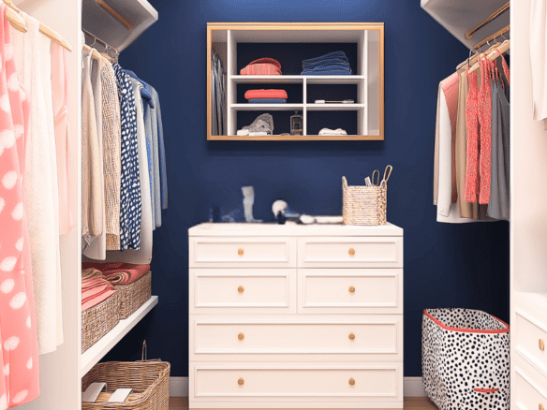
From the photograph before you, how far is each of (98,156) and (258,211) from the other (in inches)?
49.5

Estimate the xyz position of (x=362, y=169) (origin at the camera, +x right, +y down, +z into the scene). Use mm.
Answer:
(501, -200, 3258)

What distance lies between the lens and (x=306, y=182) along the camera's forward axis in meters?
3.27

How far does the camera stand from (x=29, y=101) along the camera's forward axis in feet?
5.38

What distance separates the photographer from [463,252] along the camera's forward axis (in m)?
3.24

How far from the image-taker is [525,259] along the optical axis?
2005 millimetres

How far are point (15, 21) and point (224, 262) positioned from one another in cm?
154

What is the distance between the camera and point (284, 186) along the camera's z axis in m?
3.28

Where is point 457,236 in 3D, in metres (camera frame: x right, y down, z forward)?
(1.03, 0.17, 3.24)

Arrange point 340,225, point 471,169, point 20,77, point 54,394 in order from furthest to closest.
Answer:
point 340,225
point 471,169
point 54,394
point 20,77

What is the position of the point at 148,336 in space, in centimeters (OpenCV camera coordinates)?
(-69, 72, 328)

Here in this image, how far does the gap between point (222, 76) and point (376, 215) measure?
1.15m

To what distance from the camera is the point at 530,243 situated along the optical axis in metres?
2.00

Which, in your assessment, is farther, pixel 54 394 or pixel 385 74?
pixel 385 74

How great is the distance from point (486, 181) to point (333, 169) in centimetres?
97

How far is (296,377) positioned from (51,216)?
157cm

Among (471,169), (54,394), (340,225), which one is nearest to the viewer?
(54,394)

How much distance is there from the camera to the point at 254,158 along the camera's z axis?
327cm

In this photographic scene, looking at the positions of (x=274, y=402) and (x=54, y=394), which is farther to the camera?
(x=274, y=402)

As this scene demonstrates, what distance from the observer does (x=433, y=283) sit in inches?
128

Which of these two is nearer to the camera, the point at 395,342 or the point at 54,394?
the point at 54,394

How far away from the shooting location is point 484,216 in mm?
2681

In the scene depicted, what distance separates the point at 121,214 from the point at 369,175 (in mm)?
1457
